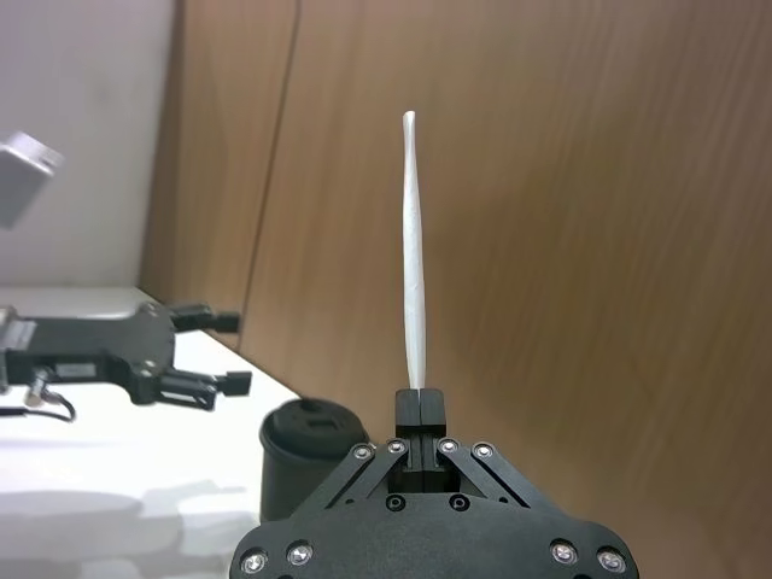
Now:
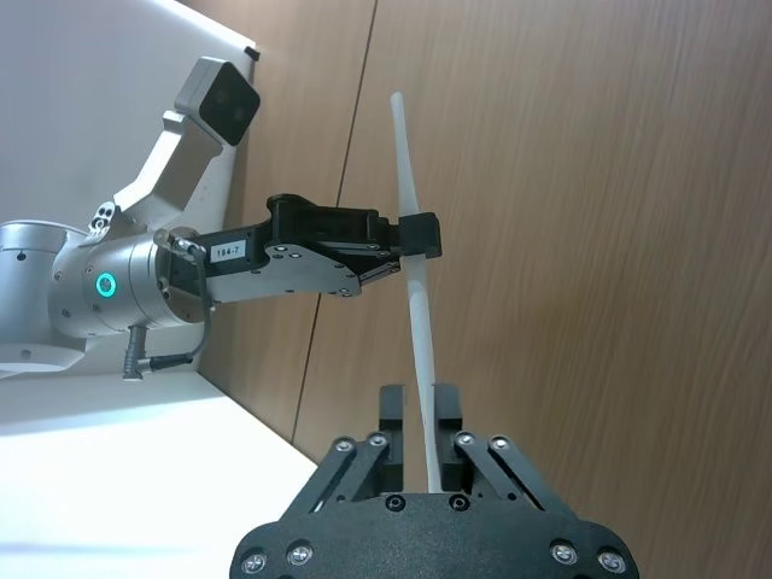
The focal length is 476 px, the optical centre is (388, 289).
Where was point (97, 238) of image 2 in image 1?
out of view
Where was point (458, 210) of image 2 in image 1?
[412, 102]
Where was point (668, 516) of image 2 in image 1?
[600, 397]
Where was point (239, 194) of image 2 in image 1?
[177, 92]
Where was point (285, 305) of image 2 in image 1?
[229, 211]
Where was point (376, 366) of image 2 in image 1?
[324, 269]
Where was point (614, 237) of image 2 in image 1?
[568, 125]
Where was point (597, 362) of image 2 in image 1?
[544, 254]
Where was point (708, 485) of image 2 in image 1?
[638, 366]
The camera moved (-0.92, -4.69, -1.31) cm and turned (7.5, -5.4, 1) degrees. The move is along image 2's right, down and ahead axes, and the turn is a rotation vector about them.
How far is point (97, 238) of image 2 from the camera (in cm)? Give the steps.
Match in image 1: out of view, so can't triangulate
Estimated depth ≈ 27.9 cm
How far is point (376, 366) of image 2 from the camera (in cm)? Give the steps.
Match in image 1: (324, 269)
Lens distortion: small
Corrected for the turn = (324, 269) rotated by (-7.5, 5.4, -1) degrees = (369, 332)
Shift in y = 332 - 366 = -34 px
Pixels from centre = 332 - 289 = 43 px
Depth = (focal length × move down - pixels from centre × move ahead) / shift = (476 × (-4.69) - 43 × (-1.31)) / (-34) = (-2232.44 - (-56.33)) / (-34) = -2176.11 / (-34) = 64.0 cm
